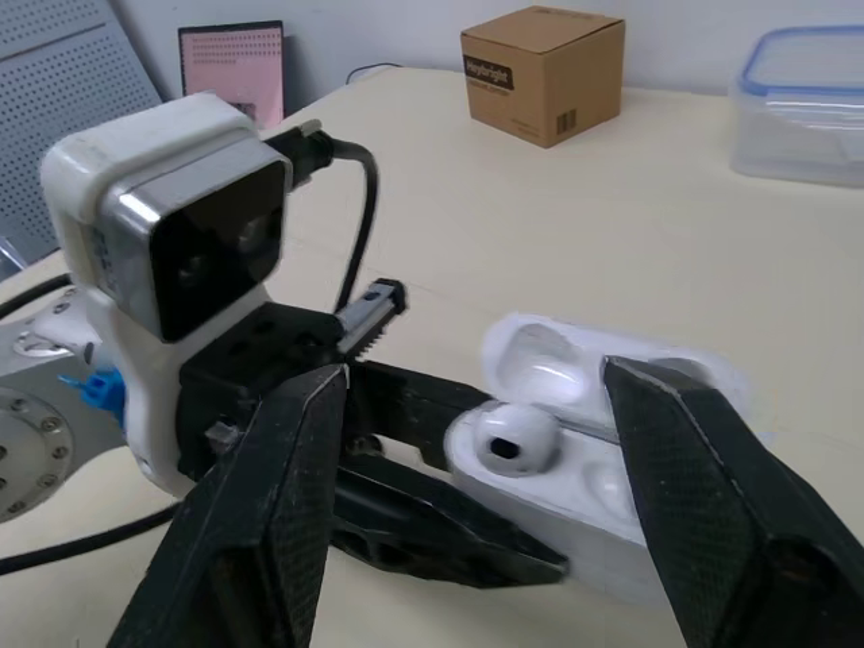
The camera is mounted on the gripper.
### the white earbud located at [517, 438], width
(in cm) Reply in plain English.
1.6 centimeters or so.

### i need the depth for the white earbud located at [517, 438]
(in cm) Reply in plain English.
Approximately 10.0 centimeters.

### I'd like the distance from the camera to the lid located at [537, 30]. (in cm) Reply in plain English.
Roughly 51.4 centimeters from the viewpoint.

